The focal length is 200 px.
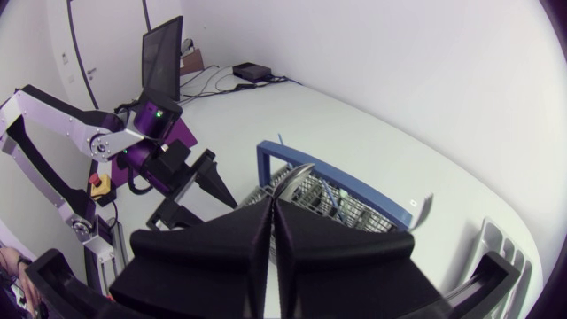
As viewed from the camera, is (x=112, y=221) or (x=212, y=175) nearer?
(x=212, y=175)

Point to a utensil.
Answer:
(297, 170)

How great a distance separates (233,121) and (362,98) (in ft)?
1.629

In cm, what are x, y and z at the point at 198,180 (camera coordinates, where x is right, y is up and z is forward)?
(-12.3, -4.9, 30.3)

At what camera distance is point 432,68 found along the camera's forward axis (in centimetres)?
42.5

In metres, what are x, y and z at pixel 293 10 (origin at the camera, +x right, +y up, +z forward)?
(0.082, 0.622, 0.742)

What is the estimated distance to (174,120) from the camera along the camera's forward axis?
0.261 meters

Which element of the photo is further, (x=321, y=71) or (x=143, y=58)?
(x=143, y=58)

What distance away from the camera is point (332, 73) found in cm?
76.4

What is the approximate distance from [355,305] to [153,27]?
282.4cm

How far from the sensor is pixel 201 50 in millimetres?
1907

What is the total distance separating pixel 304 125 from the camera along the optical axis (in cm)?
66.7

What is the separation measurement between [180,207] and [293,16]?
878 mm

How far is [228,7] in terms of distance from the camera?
44.06 inches

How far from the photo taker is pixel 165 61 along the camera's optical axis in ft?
2.565

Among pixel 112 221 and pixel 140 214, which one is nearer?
pixel 112 221

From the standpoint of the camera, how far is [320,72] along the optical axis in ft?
2.675

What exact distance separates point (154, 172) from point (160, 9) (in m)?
2.656
